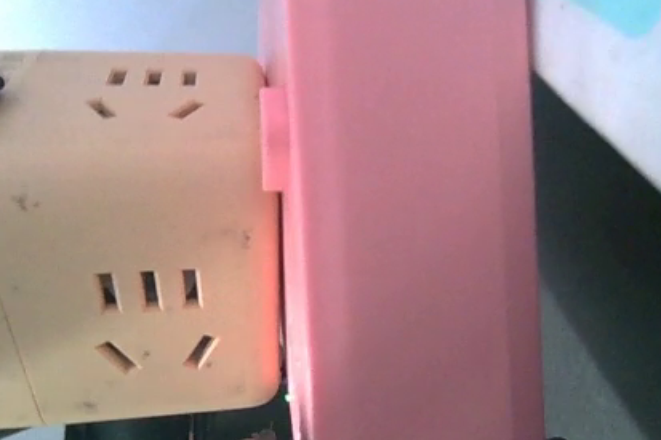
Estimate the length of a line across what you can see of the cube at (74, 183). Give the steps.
Actual span ≈ 6.8 cm
Edge pixels: (65, 52), (92, 421)
Apparent span = √((92 - 65)² + (421 - 52)²) = 370 px
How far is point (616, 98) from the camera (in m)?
0.062
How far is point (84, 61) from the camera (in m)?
0.115
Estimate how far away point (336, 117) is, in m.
0.071
